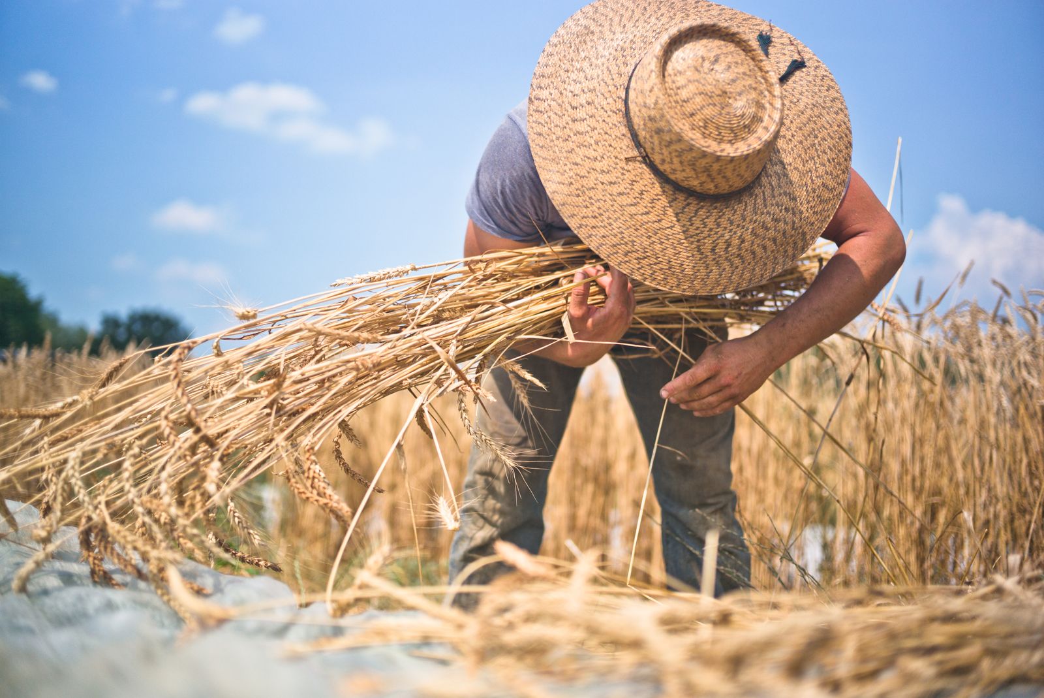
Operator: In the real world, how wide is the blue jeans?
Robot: 39.5 centimetres.
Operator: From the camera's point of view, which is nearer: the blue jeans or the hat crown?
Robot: The hat crown.
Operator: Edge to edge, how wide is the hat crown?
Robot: 16.8 centimetres.
